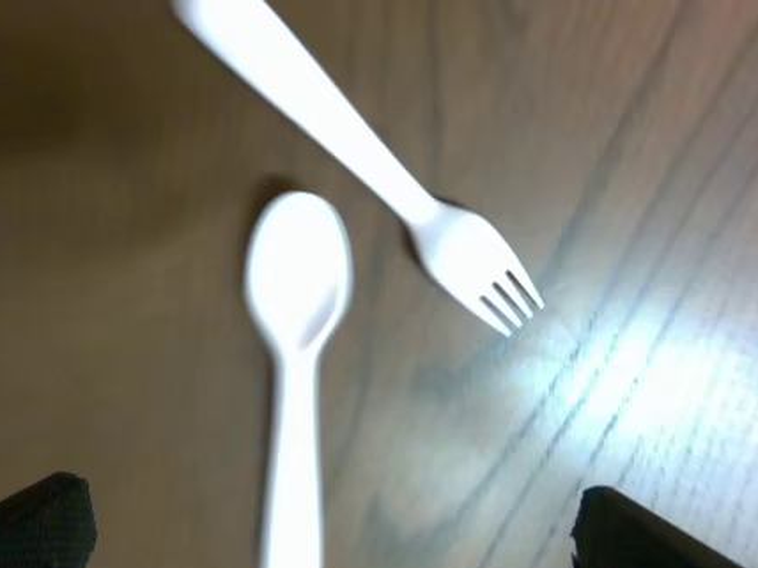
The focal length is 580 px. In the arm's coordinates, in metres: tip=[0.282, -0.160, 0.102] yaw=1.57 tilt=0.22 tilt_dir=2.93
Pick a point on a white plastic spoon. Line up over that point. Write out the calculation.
White plastic spoon: at (296, 276)
Spot straight below the gripper: (316, 351)
Offset right in the picture ≈ -0.007 m
Offset up in the picture ≈ 0.027 m
Picture right, in the arm's axes = (cos(yaw), sin(yaw)) = (cos(1.57), sin(1.57)) = (0.001, 1.000)
Picture up, in the arm's axes = (-sin(yaw), cos(yaw)) = (-1.000, 0.001)
Move = offset right × picture right + offset up × picture up = -0.007 × (0.001, 1.000) + 0.027 × (-1.000, 0.001) = (-0.027, -0.007) m
Goal = tip + move = (0.282, -0.160) + (-0.027, -0.007) = (0.255, -0.167) m
Length of the move = √((-0.027)² + (-0.007)²) = 0.028 m
Lined up already (within 0.02 m)? 0.028 ≥ 0.02, so no
